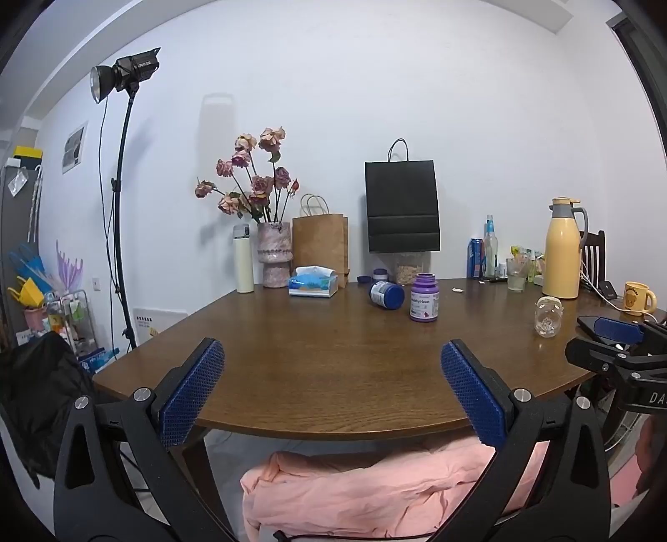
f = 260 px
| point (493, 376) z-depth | 7.3 centimeters |
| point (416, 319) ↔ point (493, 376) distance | 46.6 centimeters |
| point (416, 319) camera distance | 51.7 centimeters |
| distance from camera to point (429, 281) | 50.6 centimeters |
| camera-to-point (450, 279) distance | 95.0 centimeters |
